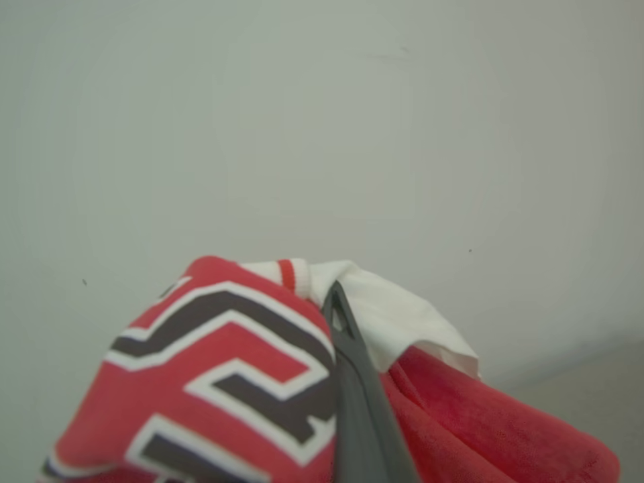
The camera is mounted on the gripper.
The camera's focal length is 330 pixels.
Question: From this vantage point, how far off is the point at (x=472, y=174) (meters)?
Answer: The camera is separated from the point at (x=472, y=174) by 0.460 m.

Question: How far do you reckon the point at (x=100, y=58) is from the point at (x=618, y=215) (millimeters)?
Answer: A straight line from the point at (x=100, y=58) to the point at (x=618, y=215) would be 802 mm long.

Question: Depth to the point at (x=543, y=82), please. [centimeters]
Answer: The point at (x=543, y=82) sits 45.8 cm from the camera.

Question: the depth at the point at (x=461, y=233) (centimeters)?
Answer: Relative to the camera, the point at (x=461, y=233) sits at a depth of 47.4 cm.

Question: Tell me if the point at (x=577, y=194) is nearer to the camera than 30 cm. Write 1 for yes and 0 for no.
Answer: 0

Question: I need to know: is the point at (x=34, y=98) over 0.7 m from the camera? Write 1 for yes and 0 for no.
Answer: 0

